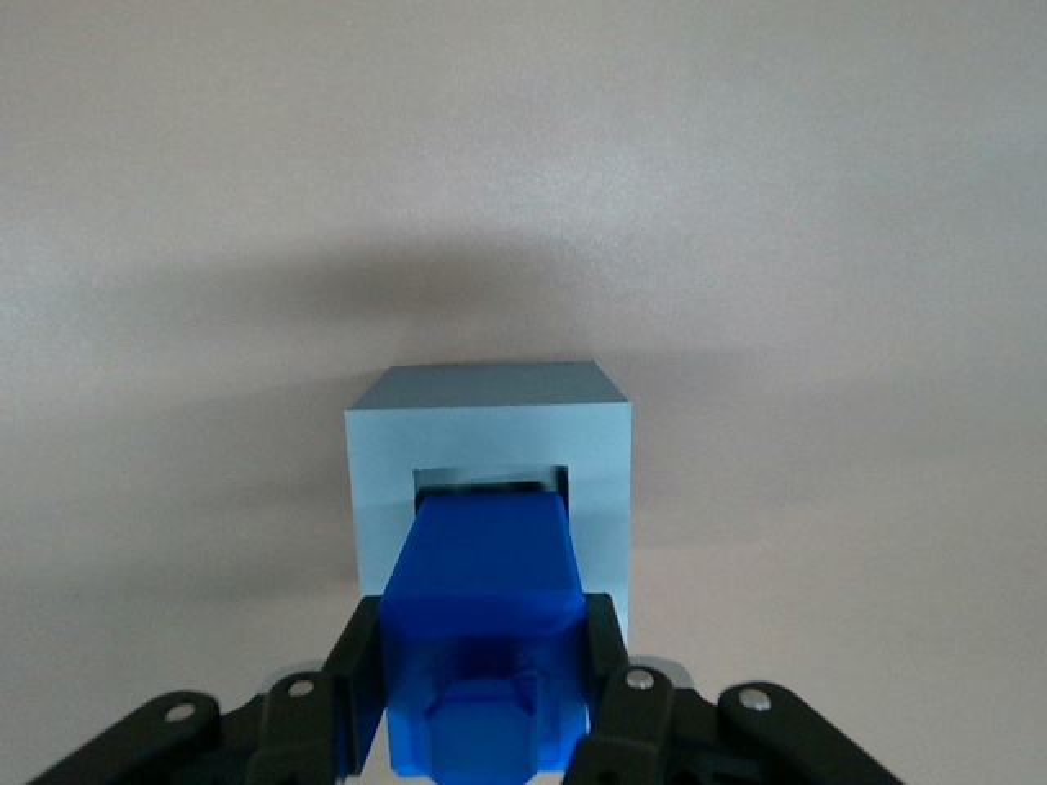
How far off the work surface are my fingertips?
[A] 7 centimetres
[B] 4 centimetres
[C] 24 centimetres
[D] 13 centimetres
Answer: D
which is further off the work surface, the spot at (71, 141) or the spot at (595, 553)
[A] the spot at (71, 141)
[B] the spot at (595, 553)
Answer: B
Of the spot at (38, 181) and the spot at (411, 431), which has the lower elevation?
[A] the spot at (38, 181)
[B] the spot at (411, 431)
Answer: A
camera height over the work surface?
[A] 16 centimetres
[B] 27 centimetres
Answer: B
